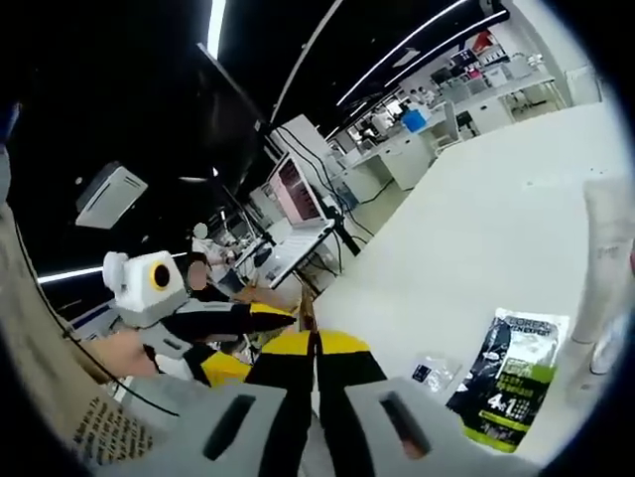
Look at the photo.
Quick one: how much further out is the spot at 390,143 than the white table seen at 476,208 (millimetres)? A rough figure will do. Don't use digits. two thousand two hundred seventy-eight millimetres
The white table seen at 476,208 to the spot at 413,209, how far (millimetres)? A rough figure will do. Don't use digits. two hundred fifty-six millimetres
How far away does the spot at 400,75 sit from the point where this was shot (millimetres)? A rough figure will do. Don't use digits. three thousand nine hundred seventy-three millimetres
